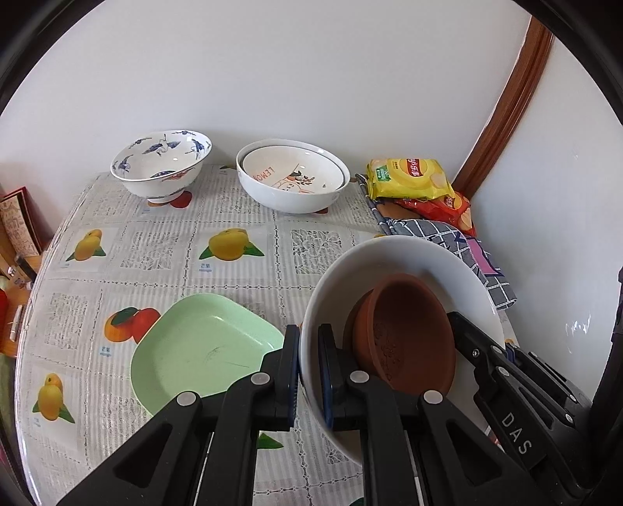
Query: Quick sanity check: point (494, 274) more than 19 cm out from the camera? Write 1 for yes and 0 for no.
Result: 1
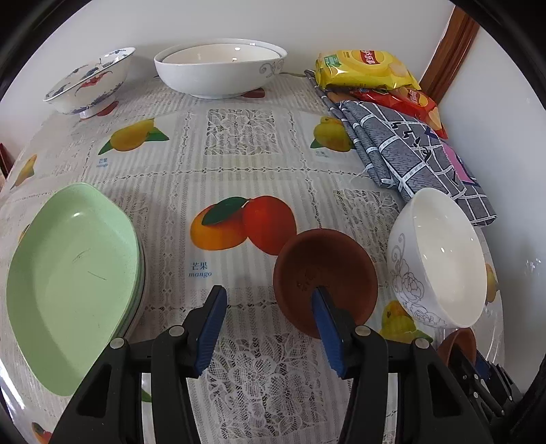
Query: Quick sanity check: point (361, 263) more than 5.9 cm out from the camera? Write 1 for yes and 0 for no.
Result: 1
